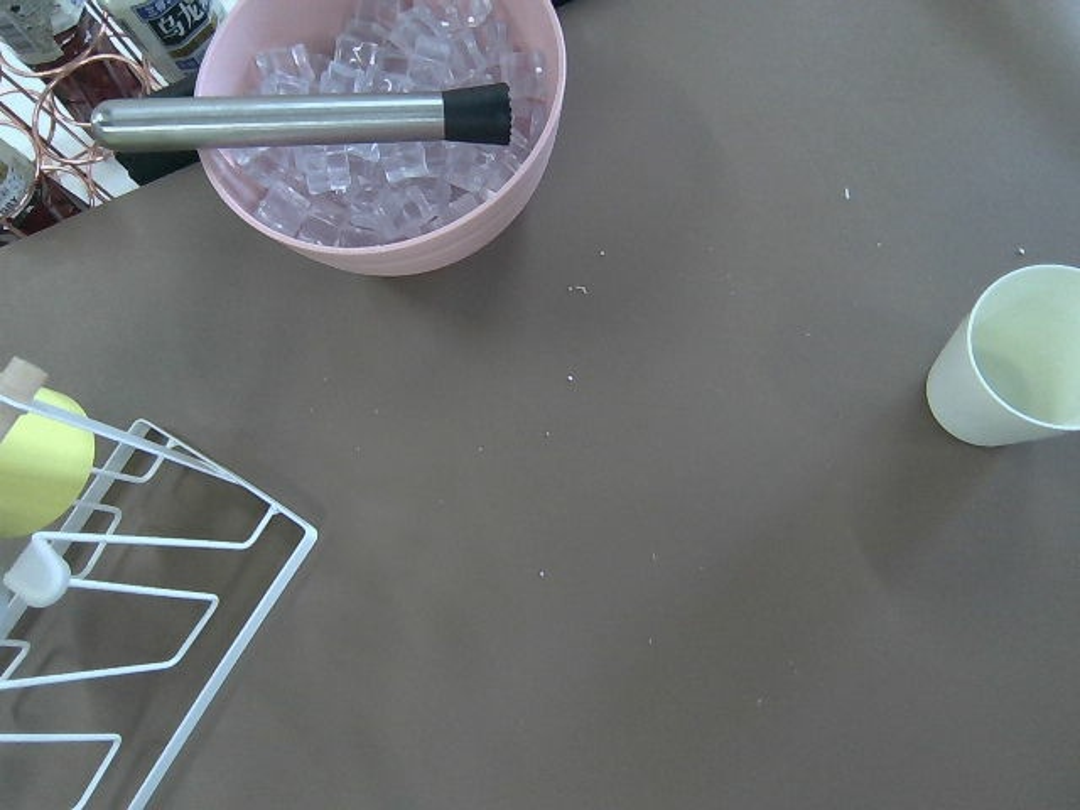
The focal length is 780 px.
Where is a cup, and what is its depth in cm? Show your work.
Pixel: (972, 397)
Edge pixels: (1003, 277), (1003, 444)
Span in the image = 444 − 277 = 167 px
True span ≈ 8.2 cm
Distance = focal length × true span ÷ span in the image = 780 × 8.2 ÷ 167 = 38.3 cm
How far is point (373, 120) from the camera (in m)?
0.403
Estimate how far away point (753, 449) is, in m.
0.426
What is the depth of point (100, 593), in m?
0.446
